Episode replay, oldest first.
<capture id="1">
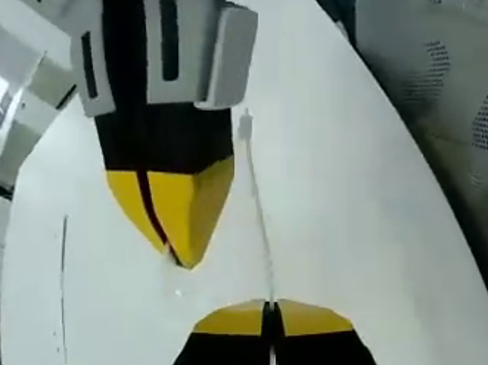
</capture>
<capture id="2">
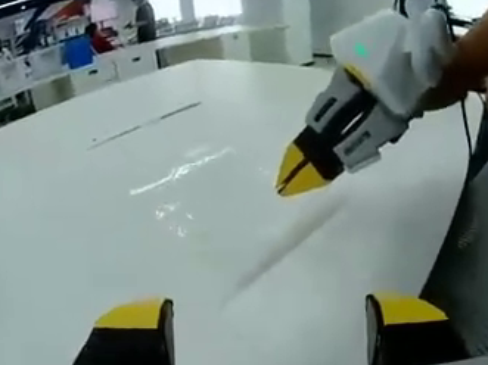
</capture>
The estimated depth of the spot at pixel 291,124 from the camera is 543 millimeters.
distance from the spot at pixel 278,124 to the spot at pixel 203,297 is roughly 377 millimeters
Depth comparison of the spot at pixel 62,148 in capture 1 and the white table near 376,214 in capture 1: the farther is the spot at pixel 62,148 in capture 1.
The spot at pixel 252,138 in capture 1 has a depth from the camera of 323 millimeters.
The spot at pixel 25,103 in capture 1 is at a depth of 2408 millimeters.
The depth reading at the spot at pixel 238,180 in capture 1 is 316 millimeters.
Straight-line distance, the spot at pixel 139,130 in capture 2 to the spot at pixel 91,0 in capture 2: 6053 millimeters.
